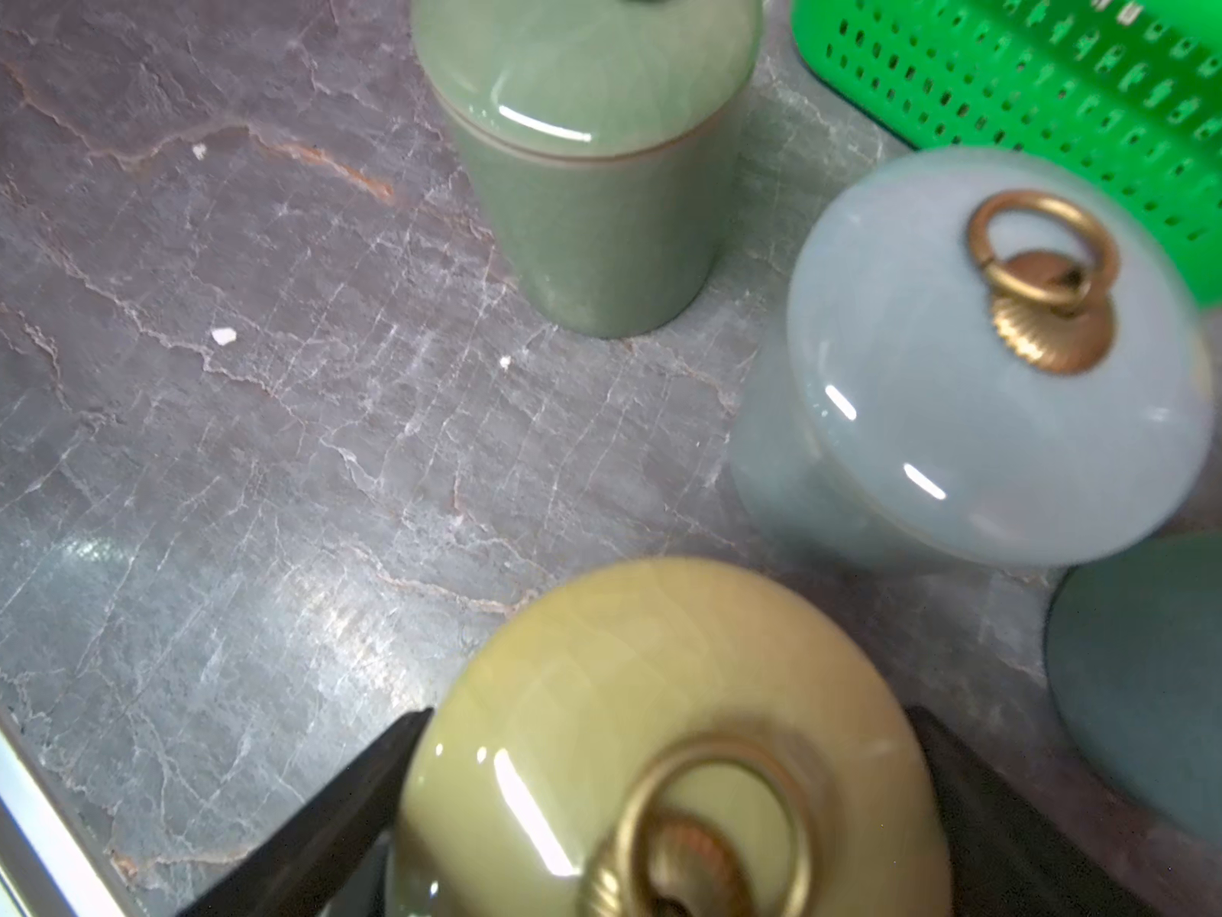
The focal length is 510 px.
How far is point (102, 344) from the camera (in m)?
0.19
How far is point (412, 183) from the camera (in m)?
0.21
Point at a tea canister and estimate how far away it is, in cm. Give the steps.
Position in the image: (977, 406)
Endpoints: (962, 149), (975, 562)
Apparent size = √((975 − 962)² + (562 − 149)²) = 413 px
Physical size ≈ 7.3 cm
Distance = focal length × physical size / apparent size = 510 × 7.3 / 413 = 9.0 cm
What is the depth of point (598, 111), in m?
0.11
